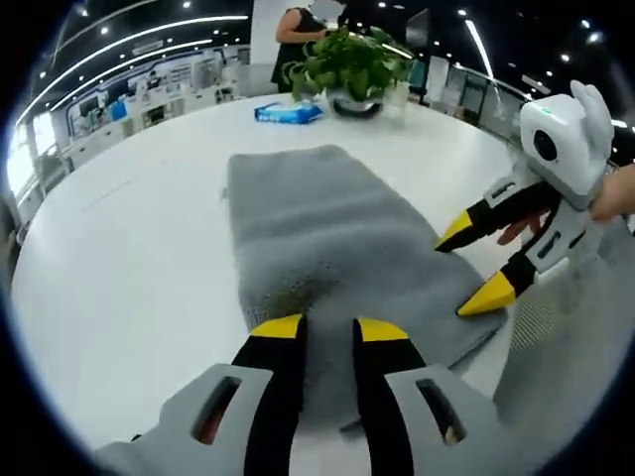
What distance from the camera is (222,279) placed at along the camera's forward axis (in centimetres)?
15.4

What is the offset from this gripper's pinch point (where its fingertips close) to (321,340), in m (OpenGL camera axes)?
(0.000, -0.013, 0.015)

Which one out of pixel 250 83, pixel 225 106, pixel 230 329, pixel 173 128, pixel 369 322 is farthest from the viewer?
pixel 250 83

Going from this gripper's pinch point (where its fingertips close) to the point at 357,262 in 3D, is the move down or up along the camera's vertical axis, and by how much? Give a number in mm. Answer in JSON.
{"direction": "up", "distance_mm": 27}

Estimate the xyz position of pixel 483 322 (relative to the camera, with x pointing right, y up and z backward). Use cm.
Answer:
(12.6, -7.4, -12.1)

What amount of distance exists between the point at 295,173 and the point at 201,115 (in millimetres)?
701

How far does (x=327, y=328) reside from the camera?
0.378ft

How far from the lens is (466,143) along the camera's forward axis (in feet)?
1.97

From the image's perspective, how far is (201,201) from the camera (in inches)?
8.93

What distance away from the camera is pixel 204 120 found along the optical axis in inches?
22.07

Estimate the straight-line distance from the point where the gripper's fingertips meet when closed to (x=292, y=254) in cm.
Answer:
4.7

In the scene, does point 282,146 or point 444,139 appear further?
point 444,139

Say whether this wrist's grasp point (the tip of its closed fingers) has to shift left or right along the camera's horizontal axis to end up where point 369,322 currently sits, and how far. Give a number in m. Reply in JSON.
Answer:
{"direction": "right", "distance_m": 0.025}

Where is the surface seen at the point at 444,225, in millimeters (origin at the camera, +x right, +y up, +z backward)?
(141, 6, -225)

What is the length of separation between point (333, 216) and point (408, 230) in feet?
0.23

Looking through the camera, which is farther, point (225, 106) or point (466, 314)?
point (225, 106)

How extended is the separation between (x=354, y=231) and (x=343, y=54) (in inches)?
21.11

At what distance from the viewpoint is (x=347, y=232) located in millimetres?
171

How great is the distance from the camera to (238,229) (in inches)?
6.99

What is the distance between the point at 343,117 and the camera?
1.887ft

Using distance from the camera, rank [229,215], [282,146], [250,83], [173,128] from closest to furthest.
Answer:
1. [229,215]
2. [282,146]
3. [173,128]
4. [250,83]

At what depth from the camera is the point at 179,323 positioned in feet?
0.39

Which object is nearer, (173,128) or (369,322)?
(369,322)

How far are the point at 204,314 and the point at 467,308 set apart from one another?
19.4 cm

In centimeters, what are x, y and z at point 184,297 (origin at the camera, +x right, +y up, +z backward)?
(-11.4, -5.4, -13.5)

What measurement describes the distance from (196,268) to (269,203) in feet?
0.31

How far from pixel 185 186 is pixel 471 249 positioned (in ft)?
1.26
